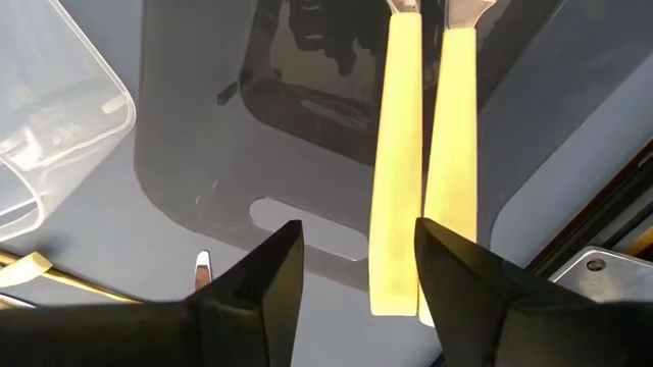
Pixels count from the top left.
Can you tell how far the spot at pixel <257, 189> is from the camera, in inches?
About 9 in.
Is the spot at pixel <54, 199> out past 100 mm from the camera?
Yes.
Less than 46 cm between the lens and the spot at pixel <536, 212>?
Yes.
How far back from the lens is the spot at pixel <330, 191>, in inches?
About 8 in.
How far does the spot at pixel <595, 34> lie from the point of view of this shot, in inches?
About 6 in.
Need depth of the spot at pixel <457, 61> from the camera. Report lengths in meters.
About 0.11 m.
